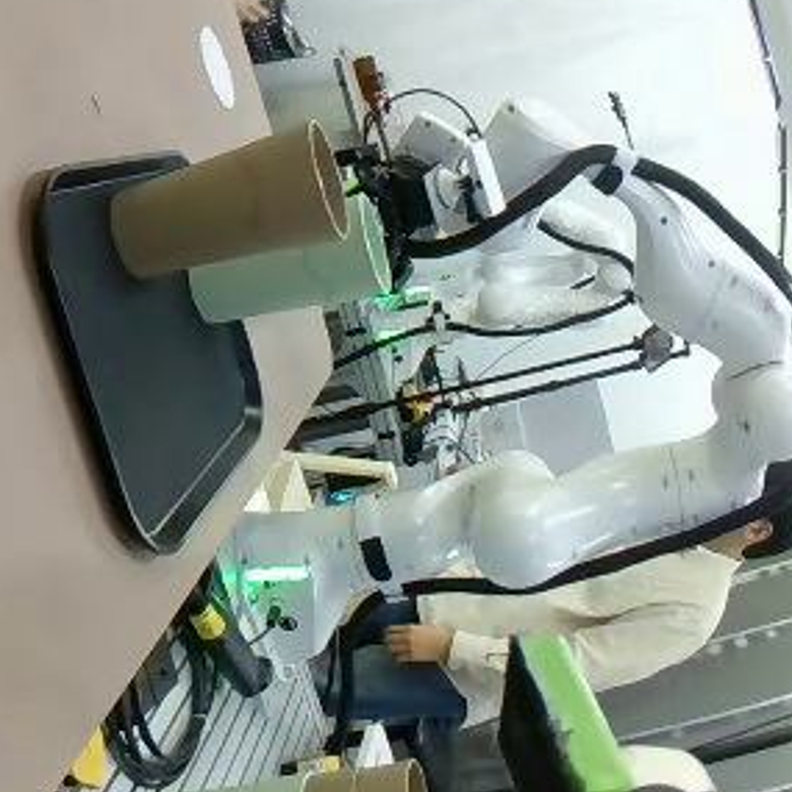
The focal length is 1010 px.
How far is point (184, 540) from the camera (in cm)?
67.6
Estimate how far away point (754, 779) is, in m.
3.223
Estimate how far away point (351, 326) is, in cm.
265.3
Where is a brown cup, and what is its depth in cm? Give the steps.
Location: (268, 195)
Endpoints: (117, 250), (336, 177)
Apparent span = sqrt((336 - 117)^2 + (250 - 177)^2) = 231 px
Real span ≈ 16.3 cm
Depth = focal length * real span / apparent span = 1010 * 16.3 / 231 = 71.3 cm
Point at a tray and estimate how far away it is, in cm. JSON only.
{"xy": [168, 396], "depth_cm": 73.6}
